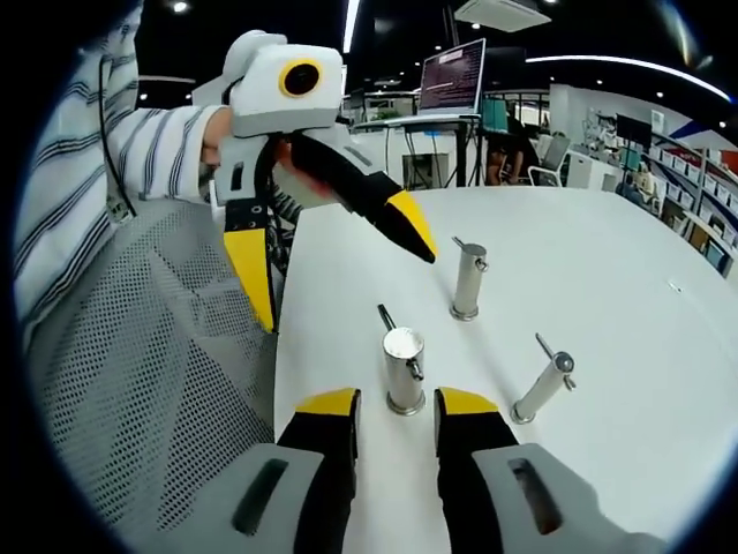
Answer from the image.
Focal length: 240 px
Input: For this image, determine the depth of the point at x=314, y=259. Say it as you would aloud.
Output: Thirty-one centimetres
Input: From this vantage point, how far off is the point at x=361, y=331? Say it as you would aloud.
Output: Twenty centimetres
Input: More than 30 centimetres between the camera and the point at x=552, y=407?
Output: No
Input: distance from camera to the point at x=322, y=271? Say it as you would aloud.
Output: Twenty-eight centimetres
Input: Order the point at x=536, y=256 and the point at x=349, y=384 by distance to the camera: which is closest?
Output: The point at x=349, y=384
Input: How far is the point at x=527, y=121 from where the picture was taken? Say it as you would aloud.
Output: Three hundred eighty-eight centimetres
